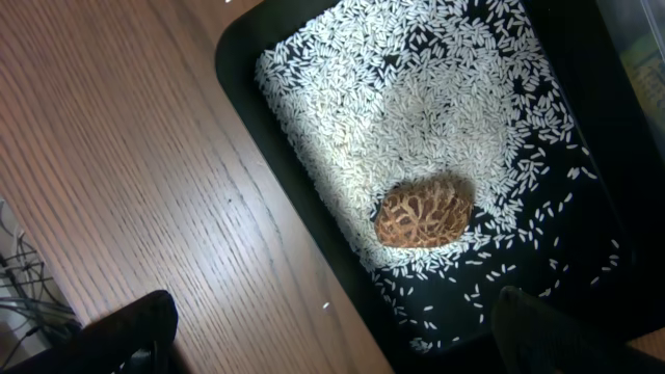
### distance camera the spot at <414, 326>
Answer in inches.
9.8 in

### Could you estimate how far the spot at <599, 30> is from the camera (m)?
0.191 m

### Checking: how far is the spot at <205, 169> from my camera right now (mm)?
238 mm

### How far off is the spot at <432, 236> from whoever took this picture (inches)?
8.3 in

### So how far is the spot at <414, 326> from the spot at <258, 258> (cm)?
12.6 cm

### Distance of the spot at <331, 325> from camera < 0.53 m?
Yes

